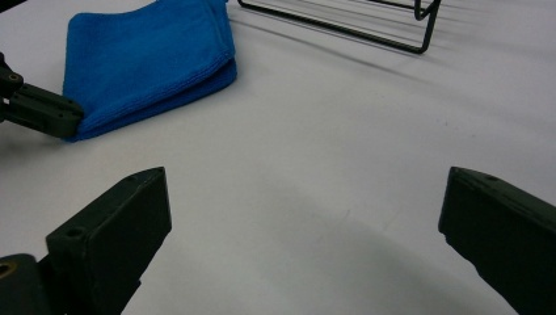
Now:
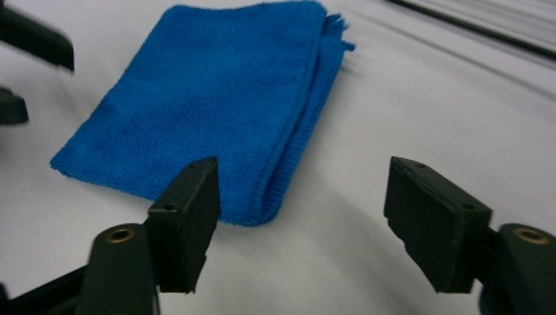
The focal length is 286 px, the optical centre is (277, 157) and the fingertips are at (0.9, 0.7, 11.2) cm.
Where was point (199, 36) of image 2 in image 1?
[119, 31]
